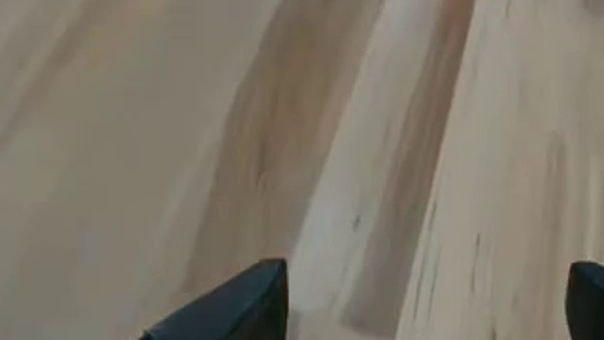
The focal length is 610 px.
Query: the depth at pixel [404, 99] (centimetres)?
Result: 26.8 cm
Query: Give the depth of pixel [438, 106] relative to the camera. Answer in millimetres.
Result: 269 mm
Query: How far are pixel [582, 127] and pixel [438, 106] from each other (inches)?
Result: 2.9 in
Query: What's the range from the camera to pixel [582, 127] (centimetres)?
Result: 27.7 cm
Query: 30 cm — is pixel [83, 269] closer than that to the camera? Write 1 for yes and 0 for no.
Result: 1
